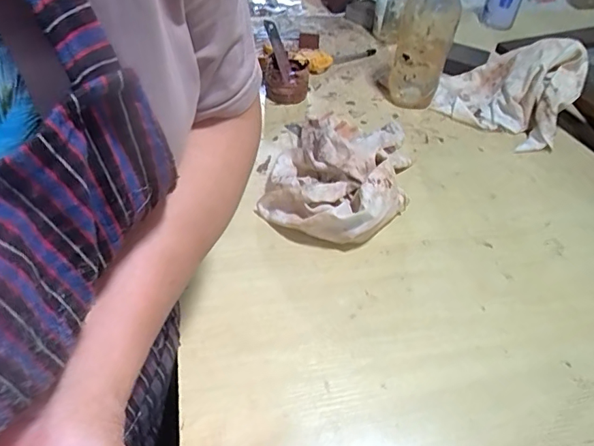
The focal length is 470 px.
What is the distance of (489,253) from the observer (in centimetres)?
50.0

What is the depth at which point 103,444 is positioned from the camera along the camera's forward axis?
8.75 inches

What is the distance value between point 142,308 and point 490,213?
0.415 m

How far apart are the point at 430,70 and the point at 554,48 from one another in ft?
0.565

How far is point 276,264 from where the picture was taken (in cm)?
48.4

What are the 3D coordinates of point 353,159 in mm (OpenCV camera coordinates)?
(61, -69, 512)

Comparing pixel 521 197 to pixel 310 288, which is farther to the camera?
pixel 521 197

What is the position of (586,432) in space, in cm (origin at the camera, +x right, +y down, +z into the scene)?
(22.8, 16.5, 37.2)

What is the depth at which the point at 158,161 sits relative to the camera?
230 millimetres

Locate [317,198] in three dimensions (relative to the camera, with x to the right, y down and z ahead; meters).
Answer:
(0.021, -0.025, 0.485)

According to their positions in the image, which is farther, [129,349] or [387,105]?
[387,105]

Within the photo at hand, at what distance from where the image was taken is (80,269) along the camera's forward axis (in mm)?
209

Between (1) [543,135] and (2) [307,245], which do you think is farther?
(1) [543,135]

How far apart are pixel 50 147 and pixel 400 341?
338 millimetres

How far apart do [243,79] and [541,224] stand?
0.384 metres

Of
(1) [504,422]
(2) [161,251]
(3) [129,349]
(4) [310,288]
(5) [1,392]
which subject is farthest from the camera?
(4) [310,288]

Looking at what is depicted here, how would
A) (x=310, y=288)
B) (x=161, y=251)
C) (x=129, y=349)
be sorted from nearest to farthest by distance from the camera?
(x=129, y=349) → (x=161, y=251) → (x=310, y=288)

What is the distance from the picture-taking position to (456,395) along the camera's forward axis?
15.42 inches

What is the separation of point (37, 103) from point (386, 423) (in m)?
0.324

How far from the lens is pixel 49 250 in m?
0.195

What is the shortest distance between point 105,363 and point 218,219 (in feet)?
0.361

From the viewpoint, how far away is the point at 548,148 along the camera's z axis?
64.5 centimetres

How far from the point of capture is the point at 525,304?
45.9 centimetres
